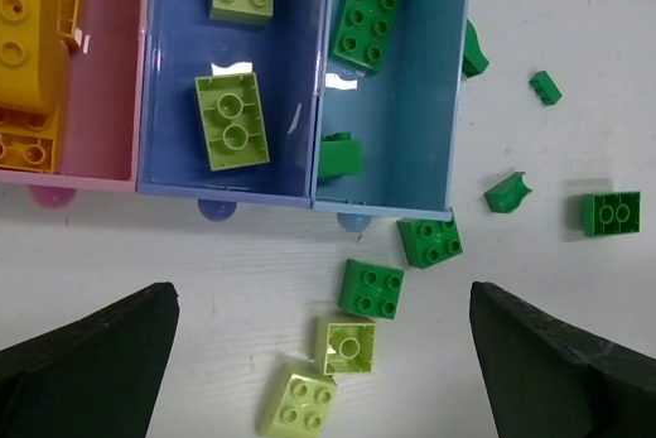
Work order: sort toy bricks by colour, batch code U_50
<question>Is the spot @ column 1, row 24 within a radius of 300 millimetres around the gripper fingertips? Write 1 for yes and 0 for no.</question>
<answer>1</answer>
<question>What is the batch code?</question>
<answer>U_50</answer>
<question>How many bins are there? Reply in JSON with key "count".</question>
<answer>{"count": 3}</answer>
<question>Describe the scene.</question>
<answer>Pink, purple-blue and light blue bins sit side by side on a pale surface, holding toy bricks sorted by colour. More green and lime bricks lie loose on the surface. Two dark gripper fingers reach in from the lower corners.</answer>
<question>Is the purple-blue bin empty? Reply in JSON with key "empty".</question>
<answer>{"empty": false}</answer>
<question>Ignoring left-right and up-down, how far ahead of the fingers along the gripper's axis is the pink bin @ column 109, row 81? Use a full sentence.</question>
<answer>The pink bin @ column 109, row 81 lies ahead of the gripper tips, along the gripper axis, by 143 millimetres.</answer>
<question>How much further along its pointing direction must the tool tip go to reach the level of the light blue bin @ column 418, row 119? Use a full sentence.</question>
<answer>The forward offset of the light blue bin @ column 418, row 119 from the gripper's fingertips along the tool axis is 149 millimetres.</answer>
